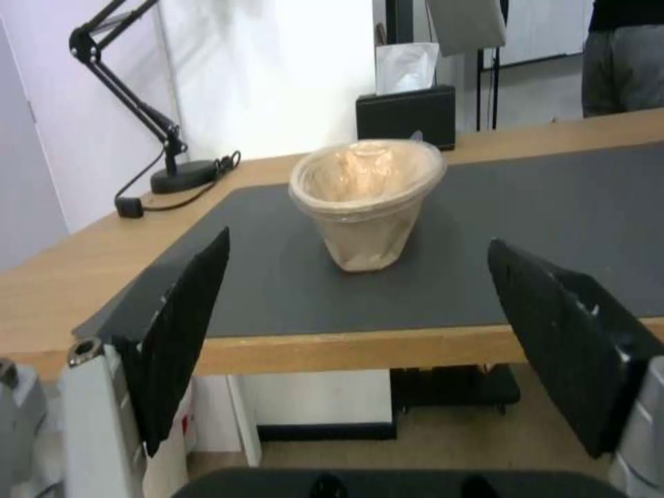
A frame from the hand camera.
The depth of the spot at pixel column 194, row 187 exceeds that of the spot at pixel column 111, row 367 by 0.623 m.
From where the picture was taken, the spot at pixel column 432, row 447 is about 1.207 m away.
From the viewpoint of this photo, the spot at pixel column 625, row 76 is 0.966 m away.
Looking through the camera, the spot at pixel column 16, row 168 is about 0.854 m away.
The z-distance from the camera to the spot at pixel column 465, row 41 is 1.826 m.
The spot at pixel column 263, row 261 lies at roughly 0.376 m from the camera.
